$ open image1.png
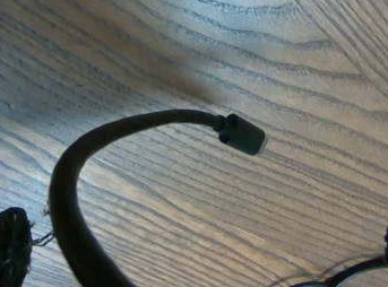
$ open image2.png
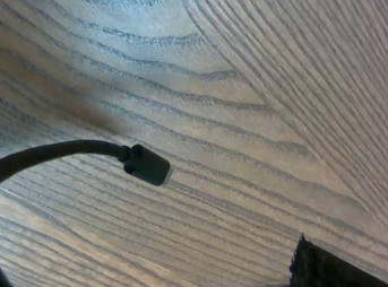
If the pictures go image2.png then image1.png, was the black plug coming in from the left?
Yes
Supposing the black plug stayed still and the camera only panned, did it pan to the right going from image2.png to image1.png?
No
